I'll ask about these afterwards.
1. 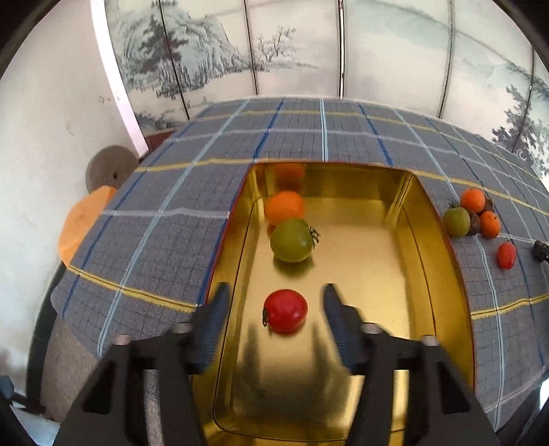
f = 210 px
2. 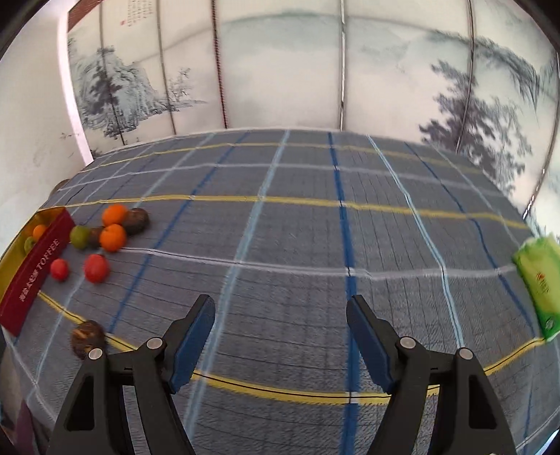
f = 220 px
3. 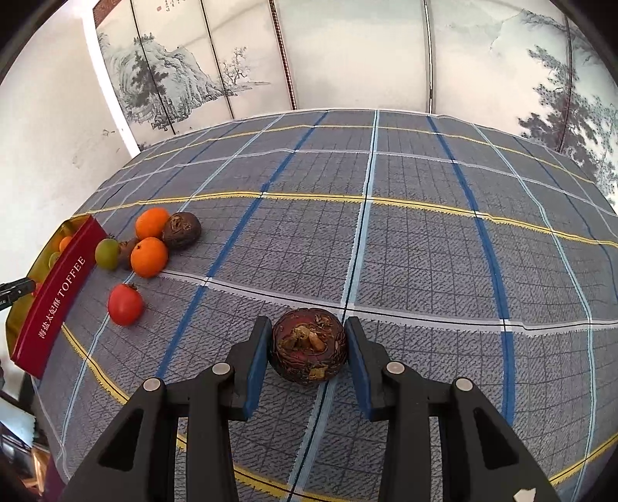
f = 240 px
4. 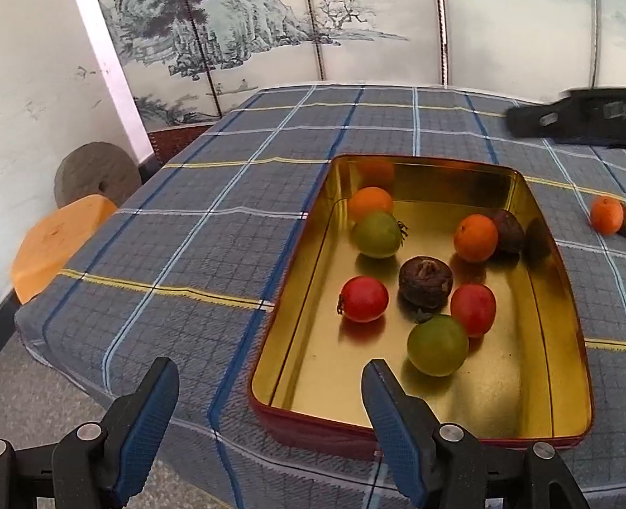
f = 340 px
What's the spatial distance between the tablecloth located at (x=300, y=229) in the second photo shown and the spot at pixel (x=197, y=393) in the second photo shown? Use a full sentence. In the real scene, the tablecloth located at (x=300, y=229) in the second photo shown and the spot at pixel (x=197, y=393) in the second photo shown are separated by 18.5 centimetres, point to point.
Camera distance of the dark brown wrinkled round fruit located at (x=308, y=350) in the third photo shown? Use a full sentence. Looking through the camera, the dark brown wrinkled round fruit located at (x=308, y=350) in the third photo shown is about 9.7 centimetres away.
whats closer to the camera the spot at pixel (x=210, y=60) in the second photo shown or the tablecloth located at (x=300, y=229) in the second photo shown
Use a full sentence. Of the spot at pixel (x=210, y=60) in the second photo shown and the tablecloth located at (x=300, y=229) in the second photo shown, the shallower in depth is the tablecloth located at (x=300, y=229) in the second photo shown.
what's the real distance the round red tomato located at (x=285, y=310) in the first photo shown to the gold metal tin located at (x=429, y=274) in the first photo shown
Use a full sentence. distance from the round red tomato located at (x=285, y=310) in the first photo shown to the gold metal tin located at (x=429, y=274) in the first photo shown is roughly 13.5 centimetres
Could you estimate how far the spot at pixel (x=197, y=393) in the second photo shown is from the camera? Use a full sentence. The distance between the lens and the spot at pixel (x=197, y=393) in the second photo shown is 11.3 centimetres.
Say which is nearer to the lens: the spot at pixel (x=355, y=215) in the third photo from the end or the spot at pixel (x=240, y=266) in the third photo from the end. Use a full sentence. Of the spot at pixel (x=355, y=215) in the third photo from the end and the spot at pixel (x=240, y=266) in the third photo from the end, the lower depth value goes to the spot at pixel (x=240, y=266) in the third photo from the end.
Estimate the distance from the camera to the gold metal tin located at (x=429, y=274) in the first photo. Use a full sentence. From where the picture was taken, the gold metal tin located at (x=429, y=274) in the first photo is about 15.1 centimetres away.
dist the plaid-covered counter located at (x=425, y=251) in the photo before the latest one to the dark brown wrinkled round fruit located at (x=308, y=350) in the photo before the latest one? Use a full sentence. The distance of the plaid-covered counter located at (x=425, y=251) in the photo before the latest one from the dark brown wrinkled round fruit located at (x=308, y=350) in the photo before the latest one is about 11.0 centimetres.
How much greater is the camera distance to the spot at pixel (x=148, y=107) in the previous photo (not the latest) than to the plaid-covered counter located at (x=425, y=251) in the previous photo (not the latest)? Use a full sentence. The additional distance from the camera to the spot at pixel (x=148, y=107) in the previous photo (not the latest), beyond the plaid-covered counter located at (x=425, y=251) in the previous photo (not the latest), is 89.0 centimetres.
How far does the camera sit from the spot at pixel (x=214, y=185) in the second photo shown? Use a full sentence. Looking through the camera, the spot at pixel (x=214, y=185) in the second photo shown is about 32.6 centimetres away.
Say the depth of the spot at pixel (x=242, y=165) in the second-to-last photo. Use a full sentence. The depth of the spot at pixel (x=242, y=165) in the second-to-last photo is 29.4 centimetres.
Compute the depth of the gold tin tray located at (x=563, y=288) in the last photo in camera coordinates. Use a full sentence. The gold tin tray located at (x=563, y=288) in the last photo lies at roughly 17.2 centimetres from the camera.
